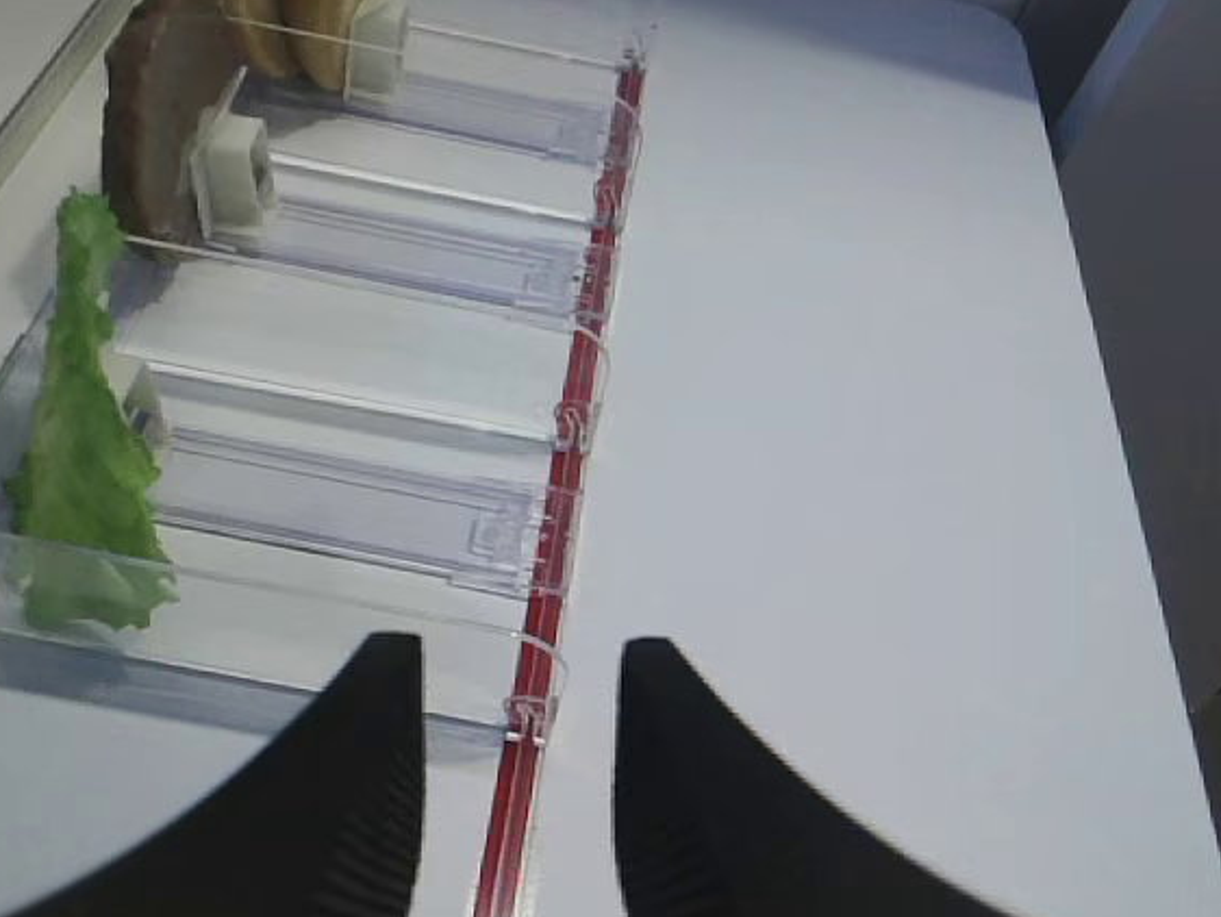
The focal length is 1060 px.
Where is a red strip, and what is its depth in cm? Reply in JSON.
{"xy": [520, 763], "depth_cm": 29.2}
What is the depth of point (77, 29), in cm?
45.8
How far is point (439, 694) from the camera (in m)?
0.302
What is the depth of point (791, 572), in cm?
34.3
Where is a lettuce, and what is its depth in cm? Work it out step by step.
Position in the image: (85, 476)
Edge pixels: (56, 244), (97, 620)
Size in pixels = sqrt((97 - 56)^2 + (620 - 244)^2) = 378 px
Physical size ≈ 10.0 cm
Distance = focal length * physical size / size in pixels = 1060 * 10.0 / 378 = 28.0 cm
